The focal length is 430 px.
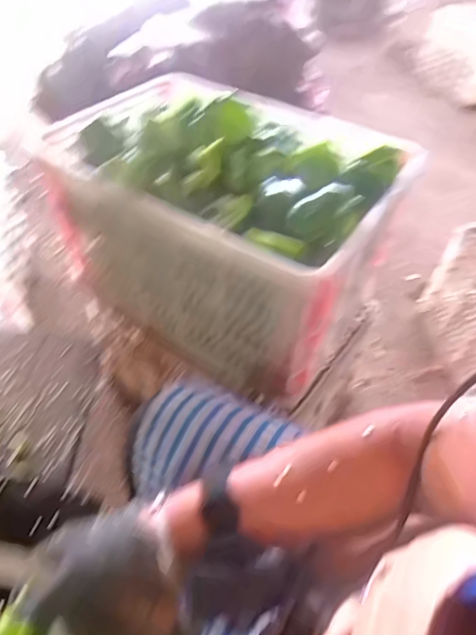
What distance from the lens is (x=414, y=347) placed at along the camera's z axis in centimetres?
114.2

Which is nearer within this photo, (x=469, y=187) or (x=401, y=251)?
(x=401, y=251)

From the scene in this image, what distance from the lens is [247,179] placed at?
606 millimetres

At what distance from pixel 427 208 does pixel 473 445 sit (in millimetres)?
1473

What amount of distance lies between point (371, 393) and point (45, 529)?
0.752 m

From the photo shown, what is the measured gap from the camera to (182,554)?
30.8 cm

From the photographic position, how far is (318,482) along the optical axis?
331 mm

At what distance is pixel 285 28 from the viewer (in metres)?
1.358

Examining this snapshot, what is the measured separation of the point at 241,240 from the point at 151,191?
0.191 metres

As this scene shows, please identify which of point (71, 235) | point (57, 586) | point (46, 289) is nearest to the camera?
point (57, 586)

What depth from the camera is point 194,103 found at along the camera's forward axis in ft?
2.013

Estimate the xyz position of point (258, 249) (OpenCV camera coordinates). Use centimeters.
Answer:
(2.3, -7.8, 48.9)

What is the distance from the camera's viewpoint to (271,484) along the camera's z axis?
33.1cm

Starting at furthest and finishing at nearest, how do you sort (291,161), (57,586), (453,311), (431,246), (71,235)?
1. (431,246)
2. (453,311)
3. (71,235)
4. (291,161)
5. (57,586)

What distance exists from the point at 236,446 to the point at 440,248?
1.168 meters

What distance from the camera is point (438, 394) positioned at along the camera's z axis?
1040 mm

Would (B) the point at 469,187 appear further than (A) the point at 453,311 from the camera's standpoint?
Yes

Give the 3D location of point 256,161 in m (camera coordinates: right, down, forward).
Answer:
(0.026, -0.217, 0.599)

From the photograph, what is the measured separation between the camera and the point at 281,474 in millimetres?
336

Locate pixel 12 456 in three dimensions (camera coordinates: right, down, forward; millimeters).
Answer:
(-280, 172, 530)

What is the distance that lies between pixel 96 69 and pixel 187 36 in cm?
37.7

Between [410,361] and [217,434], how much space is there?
0.848 metres

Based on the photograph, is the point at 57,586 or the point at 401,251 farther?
the point at 401,251
